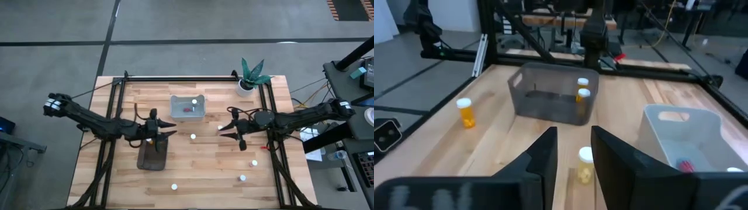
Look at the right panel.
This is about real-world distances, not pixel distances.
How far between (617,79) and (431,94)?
7.284 ft

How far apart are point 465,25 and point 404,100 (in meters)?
2.606

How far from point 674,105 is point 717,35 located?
5.004 metres

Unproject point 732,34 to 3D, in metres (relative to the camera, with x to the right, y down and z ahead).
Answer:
(3.705, -1.482, 4.044)

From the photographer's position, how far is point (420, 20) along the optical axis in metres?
0.639

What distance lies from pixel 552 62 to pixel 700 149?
1.593 ft

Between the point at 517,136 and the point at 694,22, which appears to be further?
the point at 694,22

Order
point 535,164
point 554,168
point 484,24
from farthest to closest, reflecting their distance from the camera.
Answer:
point 484,24
point 554,168
point 535,164

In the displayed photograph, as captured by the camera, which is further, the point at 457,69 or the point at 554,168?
the point at 457,69

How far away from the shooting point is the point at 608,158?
7.9 centimetres

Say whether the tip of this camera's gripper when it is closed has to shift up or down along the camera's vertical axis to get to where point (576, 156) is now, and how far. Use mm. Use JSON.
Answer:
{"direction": "down", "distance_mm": 77}

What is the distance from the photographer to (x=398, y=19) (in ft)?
12.632

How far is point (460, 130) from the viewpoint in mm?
387

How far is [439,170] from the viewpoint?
30.6 centimetres

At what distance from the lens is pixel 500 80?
58.5cm

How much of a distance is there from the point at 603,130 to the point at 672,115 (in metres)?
0.337

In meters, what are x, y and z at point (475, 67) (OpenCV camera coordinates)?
(-0.271, -0.115, 0.609)

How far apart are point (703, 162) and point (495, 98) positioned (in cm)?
47.3

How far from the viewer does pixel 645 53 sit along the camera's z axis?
336.7 cm

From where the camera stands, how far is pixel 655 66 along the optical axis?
2.330ft

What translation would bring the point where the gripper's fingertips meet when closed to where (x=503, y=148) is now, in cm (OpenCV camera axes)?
(-11.5, 6.5, 24.3)

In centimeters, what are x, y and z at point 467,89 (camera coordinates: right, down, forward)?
(-25.7, -4.0, 53.1)

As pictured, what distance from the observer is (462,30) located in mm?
4061

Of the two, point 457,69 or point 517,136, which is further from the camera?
point 457,69

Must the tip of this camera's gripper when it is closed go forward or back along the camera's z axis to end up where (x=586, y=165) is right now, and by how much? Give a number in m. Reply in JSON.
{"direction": "forward", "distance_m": 0.170}

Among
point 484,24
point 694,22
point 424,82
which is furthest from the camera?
point 694,22

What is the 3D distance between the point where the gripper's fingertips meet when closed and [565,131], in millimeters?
295
